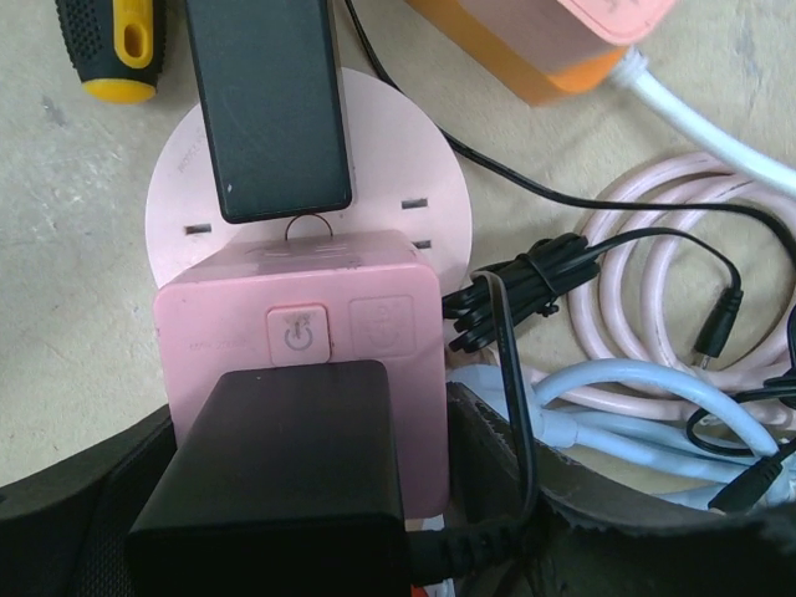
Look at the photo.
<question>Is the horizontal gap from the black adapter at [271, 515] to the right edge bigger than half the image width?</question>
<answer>yes</answer>
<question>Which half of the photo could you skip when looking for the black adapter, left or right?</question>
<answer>right</answer>
